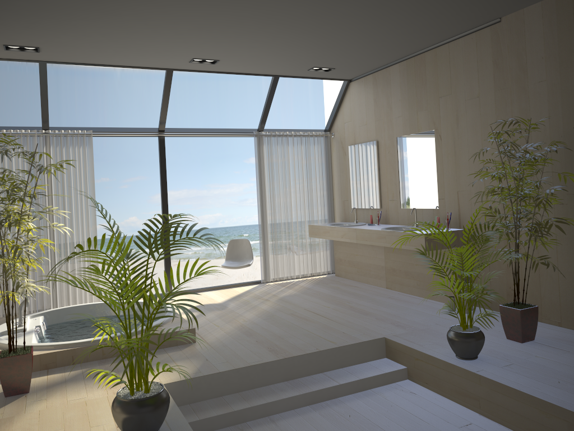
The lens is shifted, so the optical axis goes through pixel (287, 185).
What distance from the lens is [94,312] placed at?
17.5 ft

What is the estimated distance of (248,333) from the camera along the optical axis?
4.48m

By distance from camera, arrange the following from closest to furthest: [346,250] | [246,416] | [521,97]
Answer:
[246,416]
[521,97]
[346,250]

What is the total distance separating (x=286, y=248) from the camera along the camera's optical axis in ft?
22.8

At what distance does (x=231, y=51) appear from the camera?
521 centimetres

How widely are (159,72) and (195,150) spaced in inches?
112

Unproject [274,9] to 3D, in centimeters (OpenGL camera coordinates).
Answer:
(-10, 145, -409)

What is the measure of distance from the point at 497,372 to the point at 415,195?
108 inches

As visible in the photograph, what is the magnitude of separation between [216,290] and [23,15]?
12.9ft

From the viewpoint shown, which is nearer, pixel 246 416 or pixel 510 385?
pixel 510 385

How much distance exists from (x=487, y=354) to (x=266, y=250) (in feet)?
12.2

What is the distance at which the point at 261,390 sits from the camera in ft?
11.8

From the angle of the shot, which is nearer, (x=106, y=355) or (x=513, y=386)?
(x=513, y=386)

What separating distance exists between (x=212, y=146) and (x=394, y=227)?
39.3 feet

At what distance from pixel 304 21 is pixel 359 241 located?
2.68 meters

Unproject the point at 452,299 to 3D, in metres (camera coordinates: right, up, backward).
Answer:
(1.21, -0.83, -3.63)

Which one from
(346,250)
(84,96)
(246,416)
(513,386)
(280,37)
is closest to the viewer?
(513,386)

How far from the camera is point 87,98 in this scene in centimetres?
1561

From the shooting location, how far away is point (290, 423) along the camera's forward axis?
325cm

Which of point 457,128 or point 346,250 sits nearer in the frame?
point 457,128

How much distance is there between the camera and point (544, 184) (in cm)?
426

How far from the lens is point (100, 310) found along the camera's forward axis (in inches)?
211

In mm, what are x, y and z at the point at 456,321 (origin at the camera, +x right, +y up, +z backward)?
(1535, -1230, -4507)
